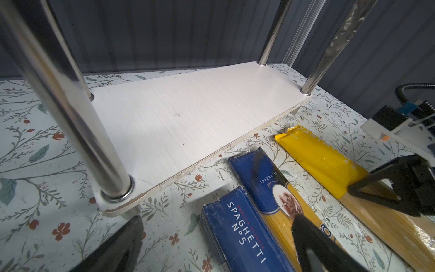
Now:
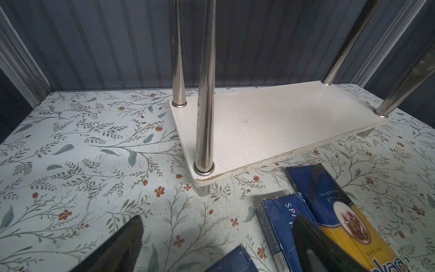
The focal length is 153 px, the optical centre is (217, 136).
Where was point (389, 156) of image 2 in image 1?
[312, 129]
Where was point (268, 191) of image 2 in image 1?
[211, 190]
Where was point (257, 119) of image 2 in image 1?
[192, 110]
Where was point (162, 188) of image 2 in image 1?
[66, 225]
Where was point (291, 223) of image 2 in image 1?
[233, 226]
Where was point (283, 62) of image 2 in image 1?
[221, 41]
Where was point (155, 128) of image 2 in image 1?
[53, 135]
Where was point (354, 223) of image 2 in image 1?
[290, 202]
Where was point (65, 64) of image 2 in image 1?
out of view
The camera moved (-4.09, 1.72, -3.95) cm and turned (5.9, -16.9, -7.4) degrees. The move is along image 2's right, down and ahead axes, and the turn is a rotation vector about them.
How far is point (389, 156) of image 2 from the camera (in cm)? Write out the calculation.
In image 1: (312, 129)
Lens distortion: small
Without the rotation = (312, 129) rotated by (-5.9, 16.9, 7.4) degrees = (391, 165)
Shift in y = 165 - 156 = 9 px, too small to triangulate
Depth by eye ≈ 36.9 cm
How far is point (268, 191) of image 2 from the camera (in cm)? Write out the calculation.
In image 1: (211, 190)
Lens distortion: small
Without the rotation = (211, 190) rotated by (-5.9, 16.9, 7.4) degrees = (249, 212)
Shift in y = 212 - 191 = 21 px
Pixels from centre = 212 - 136 = 76 px
Depth = (focal length × move down - pixels from centre × move ahead) / shift = (153 × 1.72 - 76 × (-3.95)) / 21 = (263.16 - (-300.2)) / 21 = 563.36 / 21 = 26.8 cm
